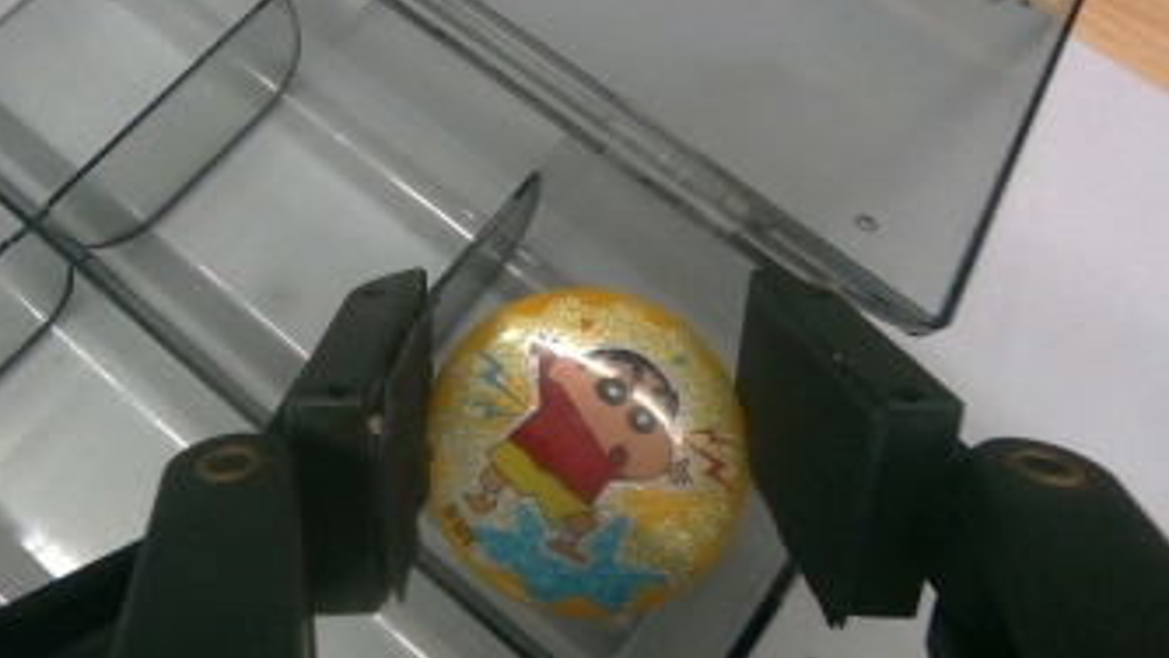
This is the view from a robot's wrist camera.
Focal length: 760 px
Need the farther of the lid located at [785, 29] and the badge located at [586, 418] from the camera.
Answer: the lid
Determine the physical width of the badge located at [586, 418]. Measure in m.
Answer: approximately 0.04m
